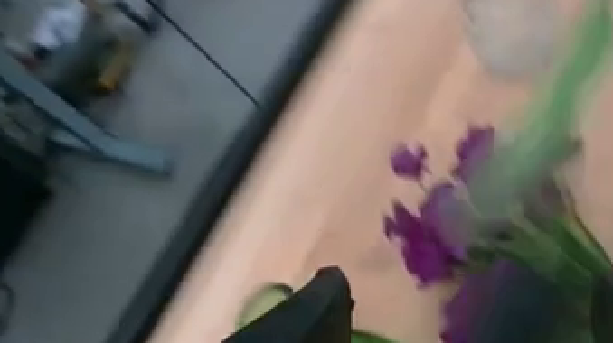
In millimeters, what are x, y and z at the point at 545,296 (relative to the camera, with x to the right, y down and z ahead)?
(137, 73, 318)

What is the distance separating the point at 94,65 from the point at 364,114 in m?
2.573

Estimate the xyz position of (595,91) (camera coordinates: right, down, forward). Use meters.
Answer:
(0.226, -0.064, 0.431)

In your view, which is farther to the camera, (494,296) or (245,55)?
(245,55)

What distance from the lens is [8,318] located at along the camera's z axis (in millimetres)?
2209

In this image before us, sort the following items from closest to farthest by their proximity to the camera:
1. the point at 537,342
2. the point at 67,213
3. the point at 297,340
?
the point at 297,340
the point at 537,342
the point at 67,213

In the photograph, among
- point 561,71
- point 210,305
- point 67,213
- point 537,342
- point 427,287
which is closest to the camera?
point 537,342

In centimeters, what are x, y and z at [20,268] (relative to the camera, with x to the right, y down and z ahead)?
(-103.3, 36.2, 235.4)

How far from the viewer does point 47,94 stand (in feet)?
7.308

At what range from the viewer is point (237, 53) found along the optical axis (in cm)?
248.1

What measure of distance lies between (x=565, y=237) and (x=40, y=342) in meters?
2.041

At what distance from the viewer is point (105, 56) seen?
2934mm

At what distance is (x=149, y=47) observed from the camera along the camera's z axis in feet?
9.511

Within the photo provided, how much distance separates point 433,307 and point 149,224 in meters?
1.818

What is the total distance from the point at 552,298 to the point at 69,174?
250.0cm

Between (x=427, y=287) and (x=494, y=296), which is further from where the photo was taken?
(x=427, y=287)

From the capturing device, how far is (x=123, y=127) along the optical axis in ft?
8.474

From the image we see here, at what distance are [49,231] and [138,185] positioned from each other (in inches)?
16.32

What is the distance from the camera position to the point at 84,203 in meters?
2.400

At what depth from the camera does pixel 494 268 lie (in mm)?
336

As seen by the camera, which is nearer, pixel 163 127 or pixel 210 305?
pixel 210 305

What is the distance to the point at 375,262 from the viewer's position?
446mm

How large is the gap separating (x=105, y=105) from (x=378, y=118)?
2.423 m
